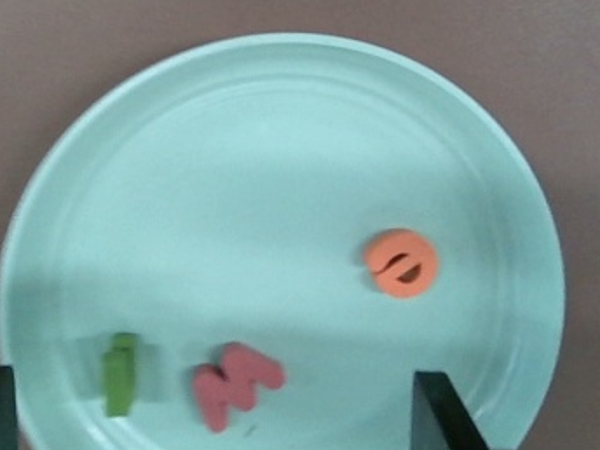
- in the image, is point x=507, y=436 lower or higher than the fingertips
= Lower
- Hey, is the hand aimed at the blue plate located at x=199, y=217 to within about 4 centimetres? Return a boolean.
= True
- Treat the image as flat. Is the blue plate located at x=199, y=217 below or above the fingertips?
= Above
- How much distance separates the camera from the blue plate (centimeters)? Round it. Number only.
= 25
